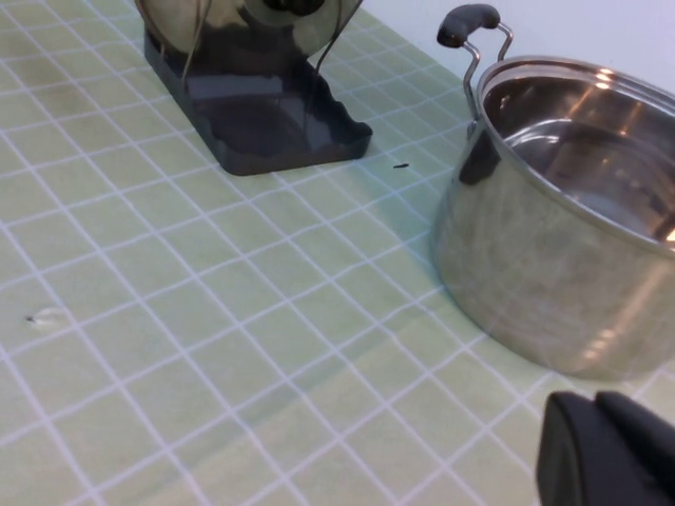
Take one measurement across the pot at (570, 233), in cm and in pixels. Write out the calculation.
Real size ≈ 23.9 cm
Edges: (552, 57), (552, 369)
Size in the image = 369 - 57 = 312 px
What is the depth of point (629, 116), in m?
0.52
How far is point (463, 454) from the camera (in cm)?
38.7
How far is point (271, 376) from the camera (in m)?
0.39
